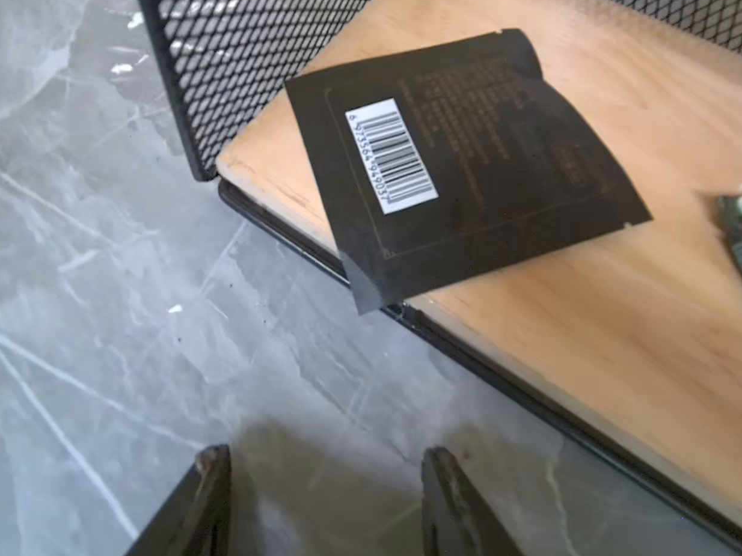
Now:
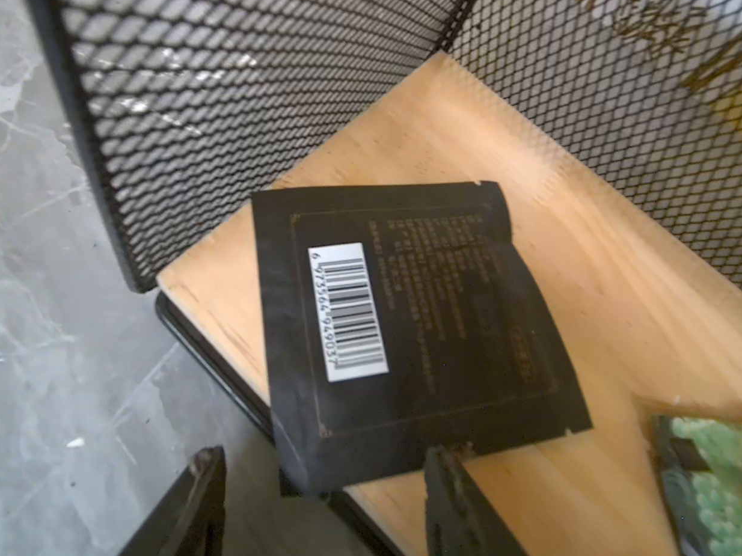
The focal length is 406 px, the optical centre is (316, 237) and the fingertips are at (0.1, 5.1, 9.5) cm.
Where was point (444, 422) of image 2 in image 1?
[500, 231]
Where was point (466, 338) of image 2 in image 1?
[509, 158]
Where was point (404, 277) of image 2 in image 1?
[440, 118]
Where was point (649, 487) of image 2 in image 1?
[721, 264]
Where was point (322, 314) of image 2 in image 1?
[368, 163]
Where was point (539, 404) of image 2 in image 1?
[593, 204]
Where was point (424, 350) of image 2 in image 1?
[470, 174]
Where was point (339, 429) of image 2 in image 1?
[401, 250]
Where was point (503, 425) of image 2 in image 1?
[558, 228]
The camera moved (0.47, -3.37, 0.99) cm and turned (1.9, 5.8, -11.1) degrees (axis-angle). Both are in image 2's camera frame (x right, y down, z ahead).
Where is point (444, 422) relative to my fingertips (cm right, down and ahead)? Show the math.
In image 1: (500, 231)
Lens distortion: small, but non-square pixels can throw off triangulation
Estimated depth: about 10.7 cm
Right of the camera: about 3.4 cm
Down from the camera: about 4.5 cm
Offset = (right, down, depth) - fingertips = (3.4, 4.5, 10.7) - (0.1, 5.1, 9.5) = (3.3, -0.6, 1.2) cm
Is that point where the fingertips would close? maybe
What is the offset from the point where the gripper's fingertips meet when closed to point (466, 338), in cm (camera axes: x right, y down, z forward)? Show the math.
In image 1: (509, 158)
Lens distortion: small, but non-square pixels can throw off triangulation
Estimated depth: about 11.9 cm
Right of the camera: about 4.4 cm
Down from the camera: about 2.7 cm
Offset = (right, down, depth) - fingertips = (4.4, 2.7, 11.9) - (0.1, 5.1, 9.5) = (4.3, -2.4, 2.4) cm
Is that point where the fingertips would close? no
